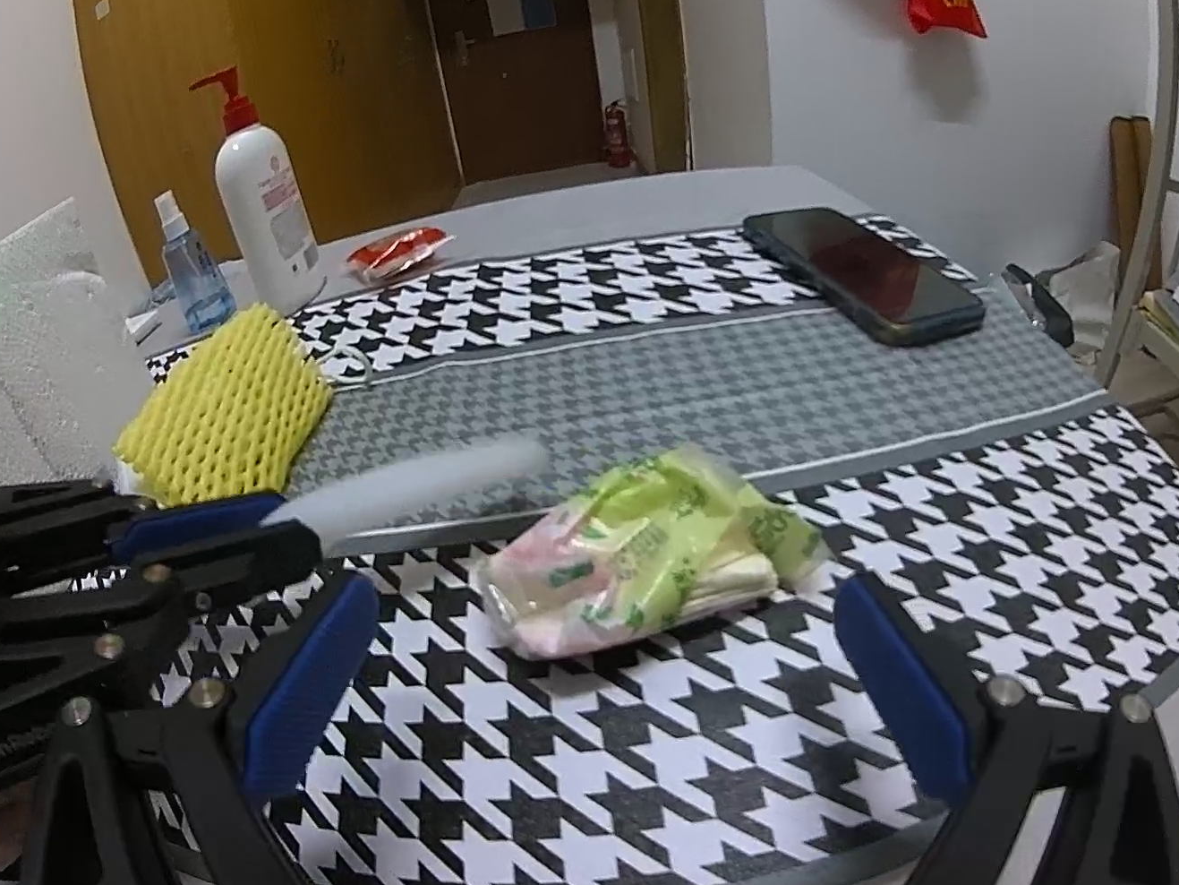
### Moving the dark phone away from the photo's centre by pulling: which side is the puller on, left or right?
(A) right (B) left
(A) right

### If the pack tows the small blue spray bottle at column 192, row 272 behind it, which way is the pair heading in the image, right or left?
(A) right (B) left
(A) right

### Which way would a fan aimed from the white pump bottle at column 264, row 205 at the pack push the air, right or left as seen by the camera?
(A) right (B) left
(A) right

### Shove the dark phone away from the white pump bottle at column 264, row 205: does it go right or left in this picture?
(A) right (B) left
(A) right

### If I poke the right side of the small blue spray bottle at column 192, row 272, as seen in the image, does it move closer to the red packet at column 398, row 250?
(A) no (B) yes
(A) no

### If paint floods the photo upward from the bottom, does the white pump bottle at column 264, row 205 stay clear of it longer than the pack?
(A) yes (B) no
(A) yes

